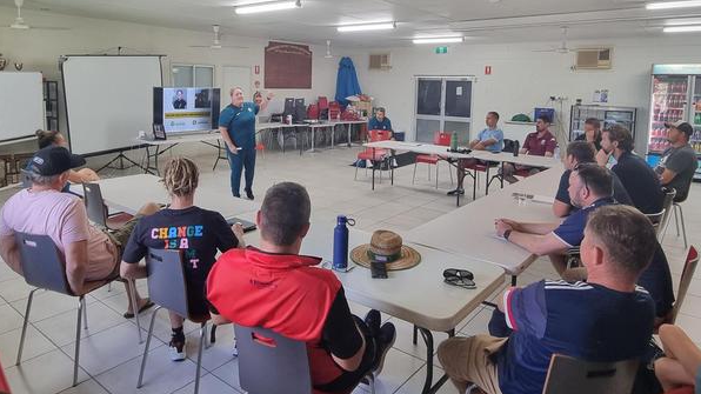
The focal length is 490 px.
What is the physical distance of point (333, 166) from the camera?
30.9 ft

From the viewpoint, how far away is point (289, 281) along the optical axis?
1.47m

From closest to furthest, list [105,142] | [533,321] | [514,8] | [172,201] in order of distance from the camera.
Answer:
[533,321] → [172,201] → [514,8] → [105,142]

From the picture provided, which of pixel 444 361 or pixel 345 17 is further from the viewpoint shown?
pixel 345 17

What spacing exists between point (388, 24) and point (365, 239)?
20.1 feet

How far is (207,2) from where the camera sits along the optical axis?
20.9 feet

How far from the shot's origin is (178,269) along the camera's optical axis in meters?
2.16

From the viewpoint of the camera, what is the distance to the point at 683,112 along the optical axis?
8907 mm

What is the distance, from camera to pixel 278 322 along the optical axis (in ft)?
4.93

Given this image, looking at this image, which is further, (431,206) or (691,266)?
(431,206)

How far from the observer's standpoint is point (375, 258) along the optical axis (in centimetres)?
230

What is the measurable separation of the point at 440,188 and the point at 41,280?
600cm

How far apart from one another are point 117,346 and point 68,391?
45 cm

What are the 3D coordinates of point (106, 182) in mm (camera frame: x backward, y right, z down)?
(-4054, -2031, -117)

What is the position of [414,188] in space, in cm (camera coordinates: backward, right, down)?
(-760, 98, -13)

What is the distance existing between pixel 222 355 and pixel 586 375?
1993 mm

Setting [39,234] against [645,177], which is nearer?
[39,234]

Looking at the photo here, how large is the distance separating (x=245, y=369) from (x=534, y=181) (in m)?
3.75

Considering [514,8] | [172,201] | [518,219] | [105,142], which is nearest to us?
[172,201]

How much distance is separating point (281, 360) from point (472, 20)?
7095 mm

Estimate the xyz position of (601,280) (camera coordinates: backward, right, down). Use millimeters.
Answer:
(-1511, 761, 253)

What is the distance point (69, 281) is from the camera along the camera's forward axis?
2431 mm

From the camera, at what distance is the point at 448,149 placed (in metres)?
7.03
